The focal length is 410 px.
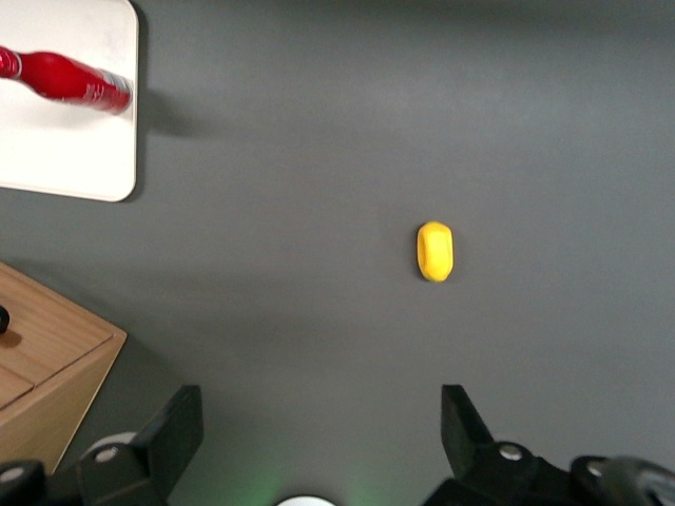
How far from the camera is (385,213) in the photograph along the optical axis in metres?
0.57

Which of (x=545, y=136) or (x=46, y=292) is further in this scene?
(x=46, y=292)

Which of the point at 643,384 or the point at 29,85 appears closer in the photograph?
the point at 29,85

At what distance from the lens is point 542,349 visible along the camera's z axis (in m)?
0.61

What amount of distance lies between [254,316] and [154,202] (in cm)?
21.7

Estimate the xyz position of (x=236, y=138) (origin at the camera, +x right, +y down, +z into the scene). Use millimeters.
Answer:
(-144, -156, 551)

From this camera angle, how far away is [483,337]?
0.61 meters

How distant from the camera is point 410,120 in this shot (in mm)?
541

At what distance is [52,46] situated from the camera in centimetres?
53.2

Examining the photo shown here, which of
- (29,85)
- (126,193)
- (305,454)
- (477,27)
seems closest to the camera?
(29,85)

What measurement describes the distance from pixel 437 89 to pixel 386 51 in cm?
8.2

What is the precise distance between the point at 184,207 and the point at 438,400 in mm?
478

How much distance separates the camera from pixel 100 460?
0.09m

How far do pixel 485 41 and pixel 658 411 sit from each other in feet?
2.01

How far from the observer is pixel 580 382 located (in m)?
0.62

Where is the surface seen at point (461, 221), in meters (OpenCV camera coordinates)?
(0.166, -0.044, 0.569)

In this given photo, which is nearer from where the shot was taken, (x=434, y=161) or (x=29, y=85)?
(x=29, y=85)

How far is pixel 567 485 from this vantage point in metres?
0.09

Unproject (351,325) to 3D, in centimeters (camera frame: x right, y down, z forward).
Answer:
(1.4, 10.7, 60.6)

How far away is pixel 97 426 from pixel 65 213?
34.8 cm

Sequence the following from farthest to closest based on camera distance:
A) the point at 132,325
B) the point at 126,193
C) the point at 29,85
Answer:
the point at 132,325 → the point at 126,193 → the point at 29,85

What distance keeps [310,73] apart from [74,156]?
34.8cm

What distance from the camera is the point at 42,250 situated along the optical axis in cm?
59.3
